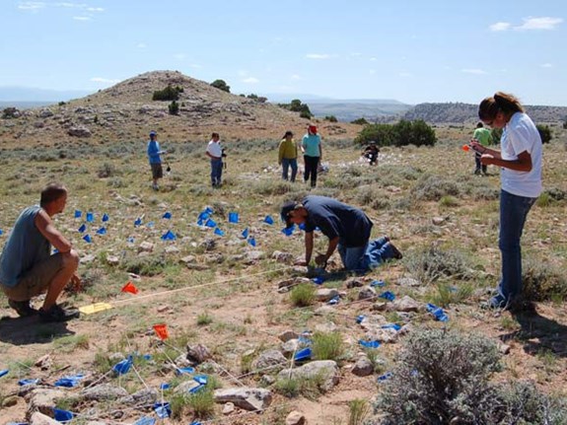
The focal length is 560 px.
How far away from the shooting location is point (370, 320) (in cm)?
527

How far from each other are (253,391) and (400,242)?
5273 mm

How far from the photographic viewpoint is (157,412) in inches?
146

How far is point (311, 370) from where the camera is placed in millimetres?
4130

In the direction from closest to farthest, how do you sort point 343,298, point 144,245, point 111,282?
1. point 343,298
2. point 111,282
3. point 144,245

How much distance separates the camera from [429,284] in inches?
246

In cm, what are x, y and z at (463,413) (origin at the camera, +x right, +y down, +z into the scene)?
(99, 110, 308)

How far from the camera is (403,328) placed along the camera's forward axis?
4905 millimetres

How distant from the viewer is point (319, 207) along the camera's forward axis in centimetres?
662

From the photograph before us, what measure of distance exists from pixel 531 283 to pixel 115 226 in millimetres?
7408

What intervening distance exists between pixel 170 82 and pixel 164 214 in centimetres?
5711

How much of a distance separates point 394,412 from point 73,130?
4360 centimetres

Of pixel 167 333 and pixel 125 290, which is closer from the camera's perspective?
pixel 167 333

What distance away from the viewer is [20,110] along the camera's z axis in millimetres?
50770

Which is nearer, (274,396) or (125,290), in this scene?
(274,396)

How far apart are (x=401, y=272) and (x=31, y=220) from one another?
4.20 meters

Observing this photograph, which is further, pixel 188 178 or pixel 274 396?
pixel 188 178

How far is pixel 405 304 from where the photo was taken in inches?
216

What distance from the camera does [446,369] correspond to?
10.7 ft

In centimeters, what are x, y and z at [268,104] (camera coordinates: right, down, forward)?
(-170, -1246, 6423)

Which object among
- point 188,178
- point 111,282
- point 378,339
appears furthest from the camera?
point 188,178

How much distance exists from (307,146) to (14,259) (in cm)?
936

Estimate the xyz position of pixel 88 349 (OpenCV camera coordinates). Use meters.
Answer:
(-1.77, 1.24, 5.03)
